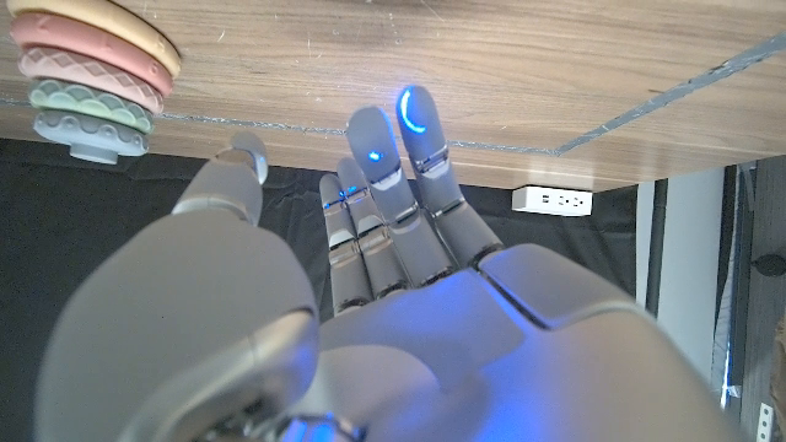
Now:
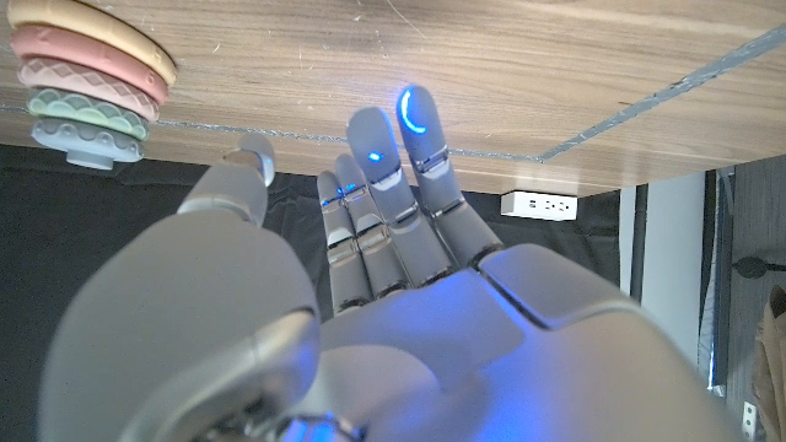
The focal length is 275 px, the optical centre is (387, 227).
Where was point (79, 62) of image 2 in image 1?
[79, 51]
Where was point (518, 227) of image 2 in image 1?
[530, 223]
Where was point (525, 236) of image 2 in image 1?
[535, 232]
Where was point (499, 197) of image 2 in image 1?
[510, 192]
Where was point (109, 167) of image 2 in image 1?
[114, 161]
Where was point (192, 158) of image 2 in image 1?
[198, 153]
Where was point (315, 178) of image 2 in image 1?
[319, 176]
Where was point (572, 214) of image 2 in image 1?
[587, 209]
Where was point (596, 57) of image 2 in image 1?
[629, 39]
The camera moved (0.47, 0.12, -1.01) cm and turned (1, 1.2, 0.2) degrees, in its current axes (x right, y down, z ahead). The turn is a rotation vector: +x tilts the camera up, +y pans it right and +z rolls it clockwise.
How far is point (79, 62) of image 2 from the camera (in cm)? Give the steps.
Match in image 1: (79, 51)
Lens distortion: small, but non-square pixels can throw off triangulation
Depth by eye ~ 18.8 cm
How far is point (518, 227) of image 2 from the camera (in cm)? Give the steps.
Match in image 1: (530, 223)
Lens distortion: small
With the camera's turn undone = (530, 223) rotated by (-1, -1.2, -0.2) degrees = (523, 227)
Shift in x = 523 - 518 = 5 px, too small to triangulate
Depth by eye ~ 65.6 cm
